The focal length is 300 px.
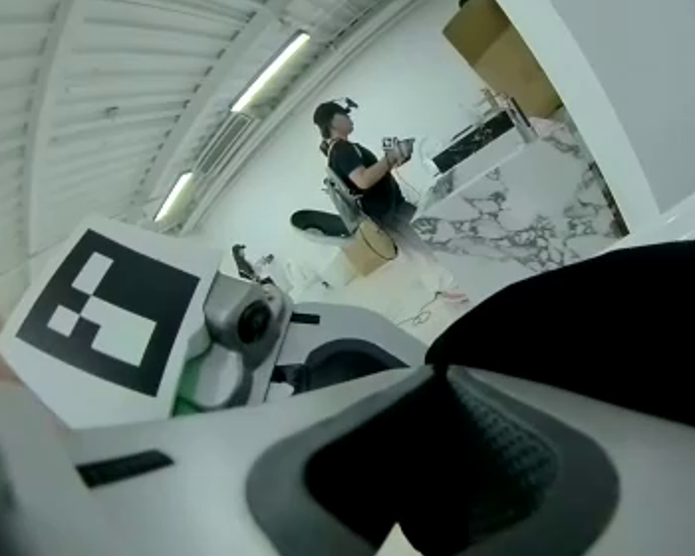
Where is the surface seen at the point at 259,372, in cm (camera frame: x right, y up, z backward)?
(-3.9, -4.1, -13.5)

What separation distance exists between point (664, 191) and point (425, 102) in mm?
3409

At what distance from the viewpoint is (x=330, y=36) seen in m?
3.132

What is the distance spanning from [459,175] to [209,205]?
15.420ft

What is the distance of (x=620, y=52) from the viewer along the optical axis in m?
0.195

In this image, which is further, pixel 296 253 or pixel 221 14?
pixel 296 253

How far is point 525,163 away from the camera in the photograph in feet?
1.828

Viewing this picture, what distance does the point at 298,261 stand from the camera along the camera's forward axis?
448.4 centimetres

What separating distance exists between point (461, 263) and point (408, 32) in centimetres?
346.8

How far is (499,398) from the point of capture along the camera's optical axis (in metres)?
0.083

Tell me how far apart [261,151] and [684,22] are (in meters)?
4.428

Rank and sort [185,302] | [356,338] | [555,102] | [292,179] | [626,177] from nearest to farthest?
[185,302], [356,338], [626,177], [555,102], [292,179]

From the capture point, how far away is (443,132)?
121.42 inches

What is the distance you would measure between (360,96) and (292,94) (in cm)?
93.3

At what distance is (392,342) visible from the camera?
161 mm

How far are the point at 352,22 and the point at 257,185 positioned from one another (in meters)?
2.524

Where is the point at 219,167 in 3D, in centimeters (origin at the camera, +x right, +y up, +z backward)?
(-191.9, 150.9, -426.7)

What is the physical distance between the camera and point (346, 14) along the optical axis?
2871 millimetres

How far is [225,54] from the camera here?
2.616 metres

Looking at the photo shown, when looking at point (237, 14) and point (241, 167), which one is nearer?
point (237, 14)

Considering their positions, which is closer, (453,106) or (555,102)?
(555,102)

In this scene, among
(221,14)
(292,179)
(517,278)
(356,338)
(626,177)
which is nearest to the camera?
(356,338)

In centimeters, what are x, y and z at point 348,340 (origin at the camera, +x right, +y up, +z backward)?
(0.0, -3.2, -15.8)
